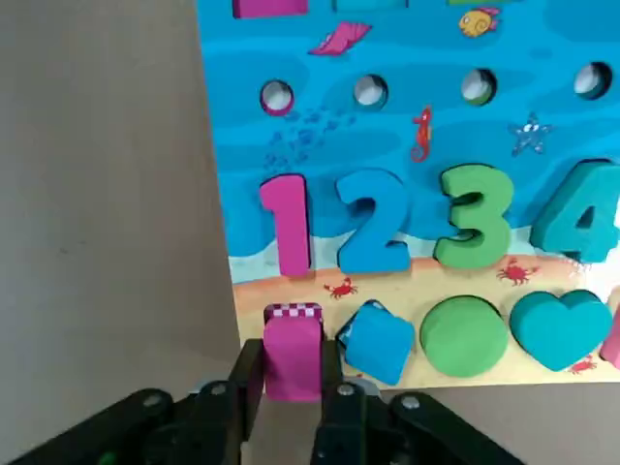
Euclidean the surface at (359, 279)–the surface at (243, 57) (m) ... 0.095
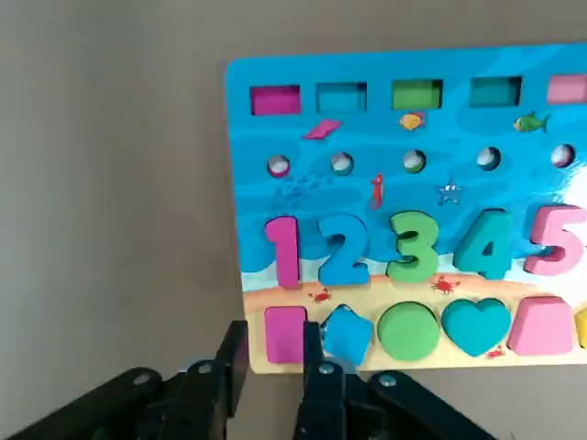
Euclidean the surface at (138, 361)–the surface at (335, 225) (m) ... 0.153
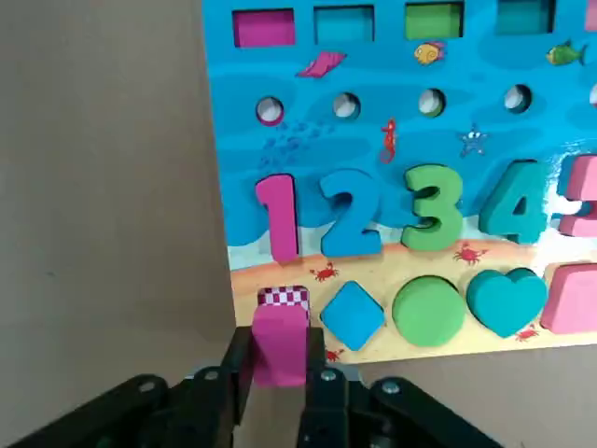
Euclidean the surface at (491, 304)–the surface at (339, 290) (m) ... 0.075
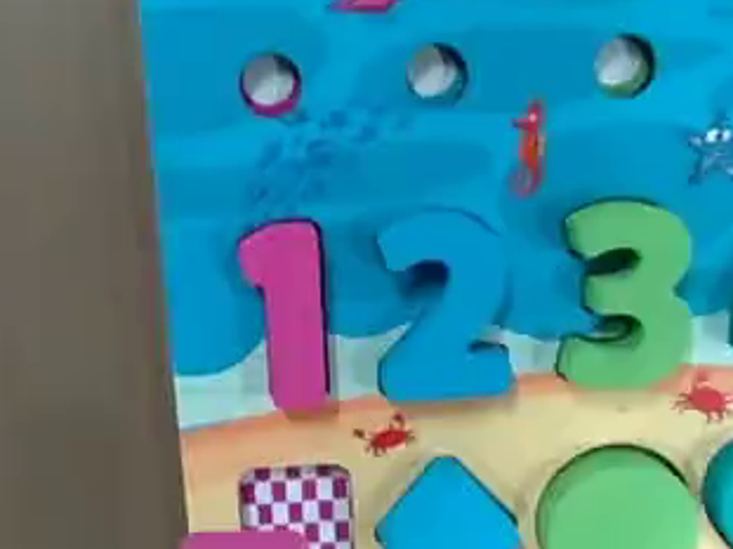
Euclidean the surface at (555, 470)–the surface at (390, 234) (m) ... 0.066
